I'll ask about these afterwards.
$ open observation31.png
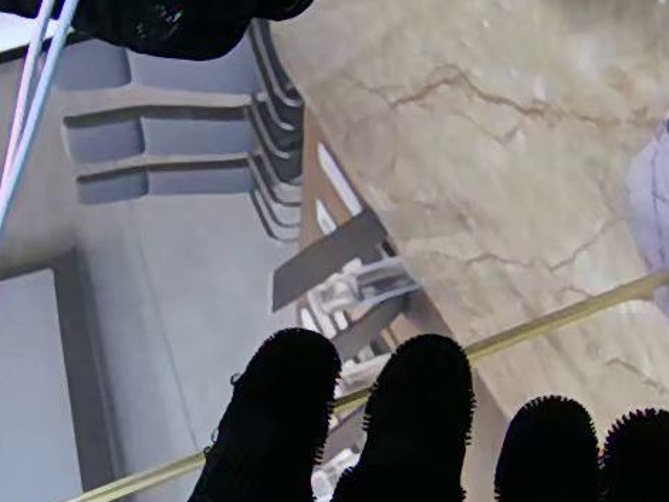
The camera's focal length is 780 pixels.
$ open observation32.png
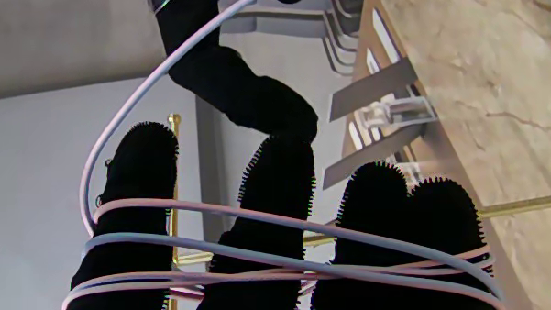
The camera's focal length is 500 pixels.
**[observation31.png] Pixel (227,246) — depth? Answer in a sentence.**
From where the picture was taken, pixel (227,246) is about 77.7 centimeters away.

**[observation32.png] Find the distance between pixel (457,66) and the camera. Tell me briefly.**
Pixel (457,66) sits 54.4 centimeters from the camera.

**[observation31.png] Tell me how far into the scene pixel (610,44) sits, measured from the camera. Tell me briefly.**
The distance from the camera to pixel (610,44) is 27.9 centimeters.

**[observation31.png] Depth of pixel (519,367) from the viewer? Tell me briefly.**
The image puts pixel (519,367) at a depth of 49.0 centimeters.

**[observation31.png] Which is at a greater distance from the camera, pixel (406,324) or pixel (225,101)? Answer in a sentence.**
Between pixel (406,324) and pixel (225,101), the more distant from the lens is pixel (225,101).

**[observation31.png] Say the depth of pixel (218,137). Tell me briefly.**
The depth of pixel (218,137) is 92.2 centimeters.

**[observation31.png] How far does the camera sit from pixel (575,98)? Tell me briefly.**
The camera depth at pixel (575,98) is 31.5 centimeters.

